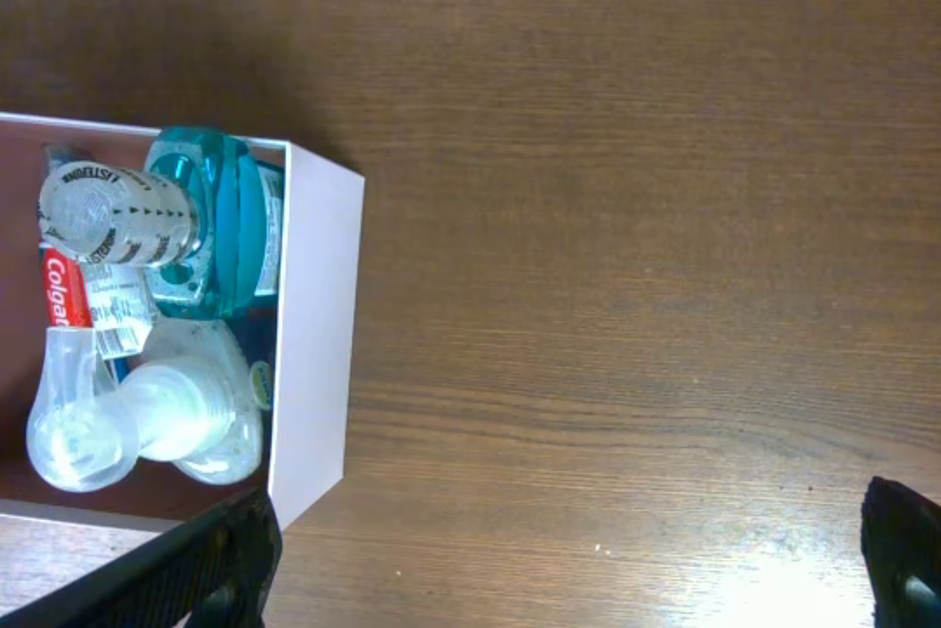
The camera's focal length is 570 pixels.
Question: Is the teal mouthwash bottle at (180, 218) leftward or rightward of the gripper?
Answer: left

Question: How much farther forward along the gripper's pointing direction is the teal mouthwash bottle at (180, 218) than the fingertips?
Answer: 5.0 in

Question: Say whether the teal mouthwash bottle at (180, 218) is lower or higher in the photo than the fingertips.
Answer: higher

